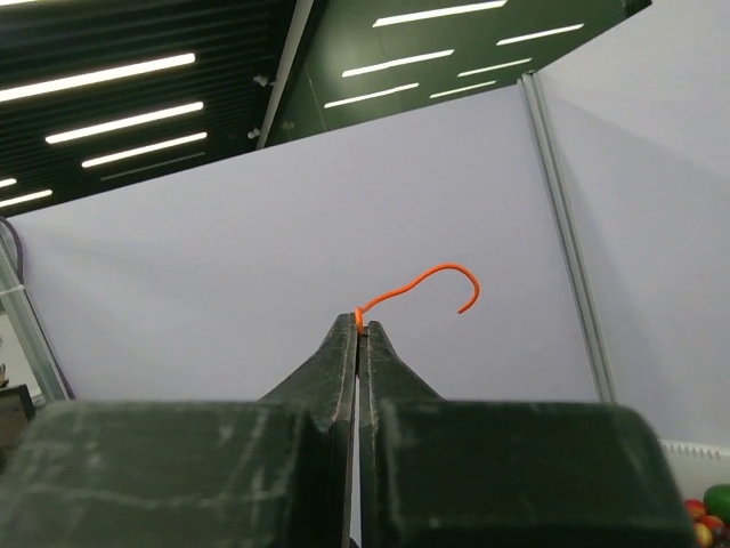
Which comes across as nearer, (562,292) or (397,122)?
(397,122)

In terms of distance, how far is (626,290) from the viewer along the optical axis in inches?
35.55

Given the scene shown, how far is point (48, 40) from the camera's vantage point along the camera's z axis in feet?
9.275

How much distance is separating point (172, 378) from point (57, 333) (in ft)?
0.632

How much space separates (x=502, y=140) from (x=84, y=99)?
363.7 centimetres

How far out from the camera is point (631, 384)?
0.967m

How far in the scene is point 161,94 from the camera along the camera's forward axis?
3.696 m

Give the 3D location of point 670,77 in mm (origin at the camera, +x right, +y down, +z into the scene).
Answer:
(481, -311, 700)

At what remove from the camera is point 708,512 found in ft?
2.593

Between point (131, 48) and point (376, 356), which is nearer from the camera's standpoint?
point (376, 356)

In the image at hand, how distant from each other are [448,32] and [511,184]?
223.1cm

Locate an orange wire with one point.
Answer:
[420,279]

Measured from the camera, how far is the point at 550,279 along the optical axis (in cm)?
99.0

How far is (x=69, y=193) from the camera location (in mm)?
4266

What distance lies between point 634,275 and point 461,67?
7.543 feet

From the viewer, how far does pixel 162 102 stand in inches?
149.14

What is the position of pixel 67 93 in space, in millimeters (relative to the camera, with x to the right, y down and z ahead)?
(-2218, -1338, 3277)

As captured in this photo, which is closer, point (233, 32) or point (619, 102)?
point (619, 102)
